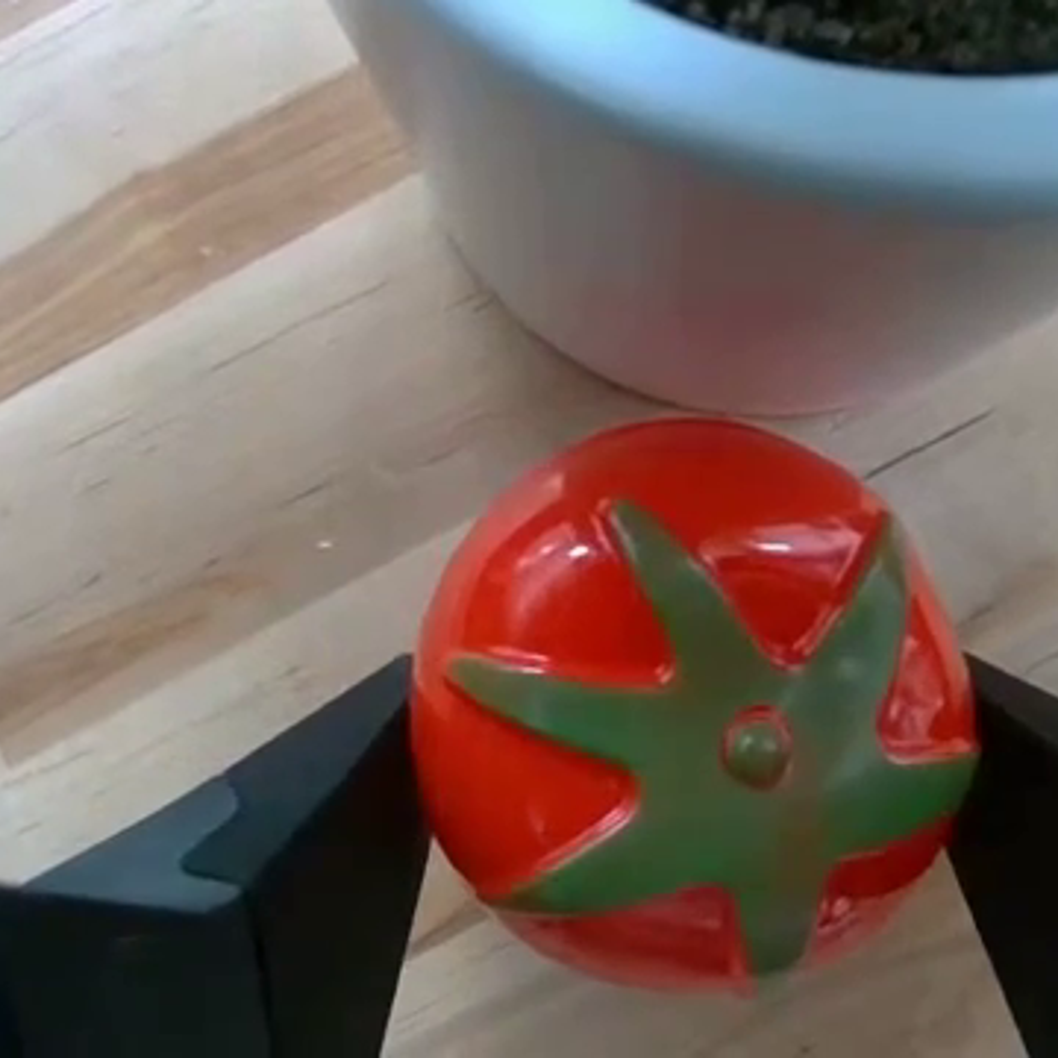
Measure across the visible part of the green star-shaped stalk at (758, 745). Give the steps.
True size ≈ 4.0 cm
Edge pixels: (516, 721), (972, 767)
Apparent size = sqrt((972 - 516)^2 + (767 - 721)^2) = 458 px
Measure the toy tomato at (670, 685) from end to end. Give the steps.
True size ≈ 4.9 cm
Edge pixels: (558, 459), (807, 959)
Apparent size = sqrt((807 - 558)^2 + (959 - 459)^2) = 559 px
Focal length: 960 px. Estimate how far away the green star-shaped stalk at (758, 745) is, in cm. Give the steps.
Depth = focal length * true size / apparent size = 960 * 4.0 / 458 = 8.4 cm
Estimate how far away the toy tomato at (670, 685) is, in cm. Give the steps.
Depth = focal length * true size / apparent size = 960 * 4.9 / 559 = 8.4 cm
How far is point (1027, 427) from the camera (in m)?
0.125
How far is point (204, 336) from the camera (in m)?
0.127
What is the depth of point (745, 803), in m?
0.077
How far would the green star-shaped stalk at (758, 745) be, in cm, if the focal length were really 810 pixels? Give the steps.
Depth = focal length * true size / apparent size = 810 * 4.0 / 458 = 7.1 cm
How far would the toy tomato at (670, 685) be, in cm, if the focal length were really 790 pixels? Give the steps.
Depth = focal length * true size / apparent size = 790 * 4.9 / 559 = 6.9 cm
